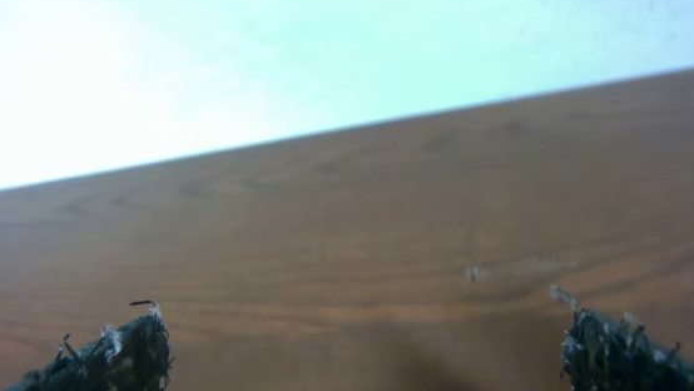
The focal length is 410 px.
**distance from camera to the point at <214, 94>?**
Approximately 58.4 cm.

**How far from the camera would you say the point at <163, 233> is?**
48.1 cm.

**Distance of the point at <163, 233> relative to the point at <114, 119>?**
roughly 25.8 cm

**Of the point at <208, 24> and the point at <487, 194>, which has the smaller depth?**
The point at <487, 194> is nearer.

**Could you estimate how far the point at <114, 119> is from the camera?**
Roughly 62.7 cm from the viewpoint.

**How far are the point at <214, 94> and the point at <487, 194> from each other?**
Roughly 40.3 cm.

